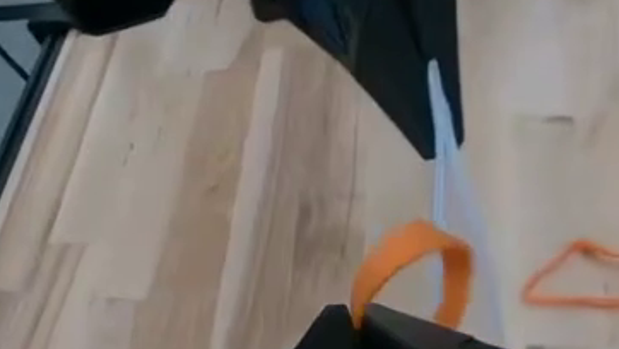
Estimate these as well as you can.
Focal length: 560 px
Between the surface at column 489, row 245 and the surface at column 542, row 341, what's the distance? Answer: approx. 6.2 centimetres
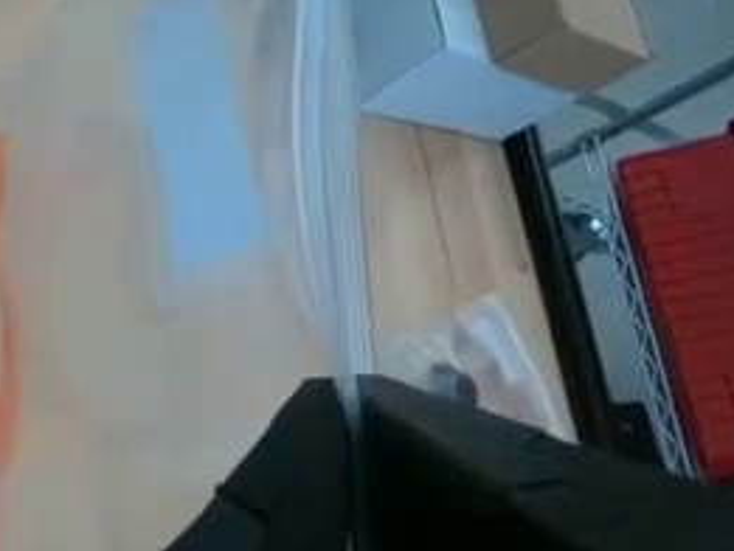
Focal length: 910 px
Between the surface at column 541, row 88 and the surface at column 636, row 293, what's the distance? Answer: approx. 101.7 centimetres
